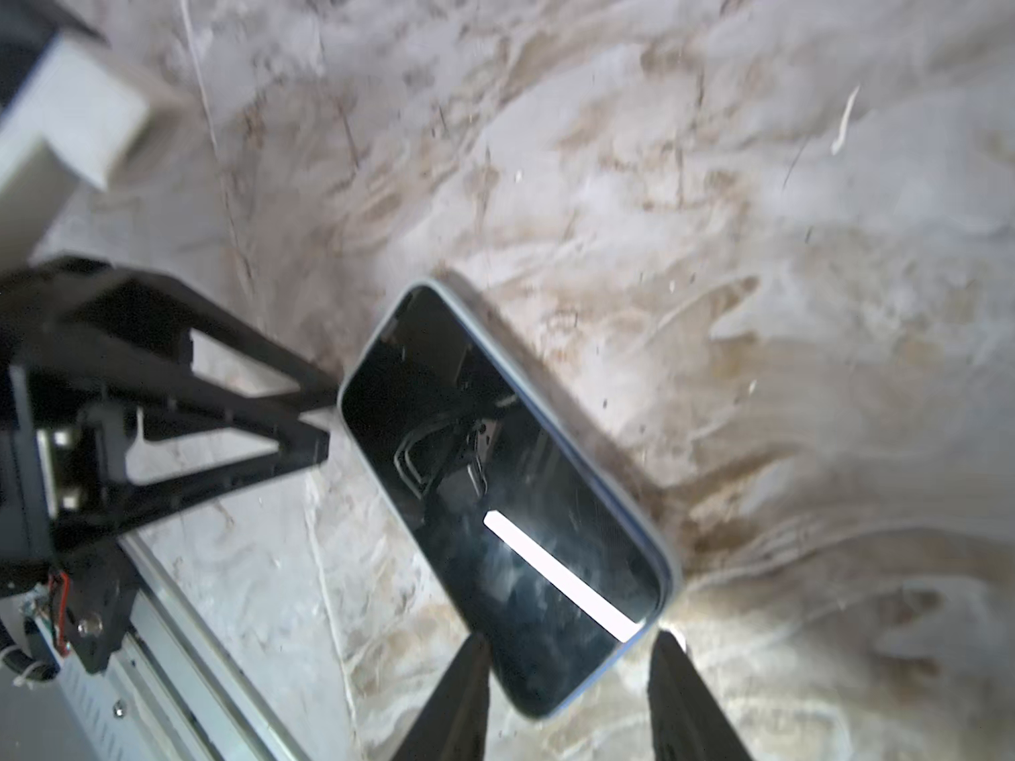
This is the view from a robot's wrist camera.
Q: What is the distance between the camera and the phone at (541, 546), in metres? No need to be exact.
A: 0.16 m.
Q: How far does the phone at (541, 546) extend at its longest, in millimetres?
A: 148 mm.
